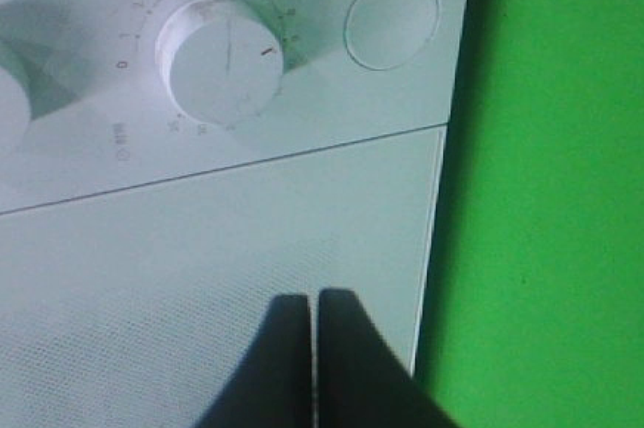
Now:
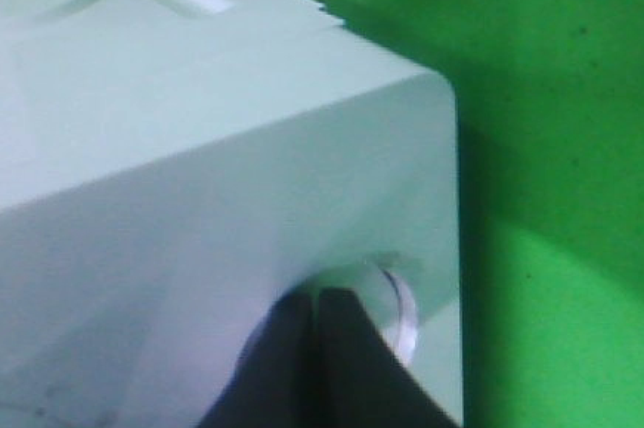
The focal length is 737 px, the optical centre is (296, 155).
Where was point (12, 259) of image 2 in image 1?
out of view
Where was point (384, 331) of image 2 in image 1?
[423, 8]
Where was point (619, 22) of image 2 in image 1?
out of view
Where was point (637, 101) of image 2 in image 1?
out of view
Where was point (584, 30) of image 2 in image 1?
out of view
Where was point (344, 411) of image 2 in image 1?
on the gripper
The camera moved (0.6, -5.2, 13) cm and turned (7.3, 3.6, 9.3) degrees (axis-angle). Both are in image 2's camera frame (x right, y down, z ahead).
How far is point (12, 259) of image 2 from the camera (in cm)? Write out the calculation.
Same point in image 1: out of view, so can't triangulate
Estimated depth ≈ 8.9 cm
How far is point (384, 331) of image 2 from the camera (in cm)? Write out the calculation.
Same point in image 1: (423, 8)
Lens distortion: small
With the camera's turn undone = (423, 8) rotated by (-7.3, -3.6, -9.3) degrees = (357, 90)
Parallax in y = 90 - 331 = -241 px
Pixels from centre = 90 - 155 = -65 px
Depth = (focal length · move down - pixels from centre · move ahead) / parallax = (737 · (-5.2) - (-65) · 13) / (-241) = (-3832.4 - (-845)) / (-241) = -2987.4 / (-241) = 12.4 cm
